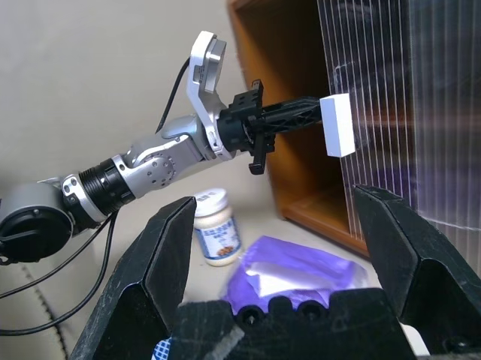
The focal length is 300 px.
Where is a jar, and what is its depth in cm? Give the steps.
Pixel: (214, 223)
Endpoints: (206, 190), (225, 265)
Span in the image = √((225 − 206)² + (265 − 190)²) = 77 px
Real span ≈ 10.0 cm
Depth = focal length × real span ÷ span in the image = 300 × 10.0 ÷ 77 = 39.0 cm
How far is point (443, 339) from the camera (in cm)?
6.4
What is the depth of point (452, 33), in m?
0.198
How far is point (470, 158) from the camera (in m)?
0.211
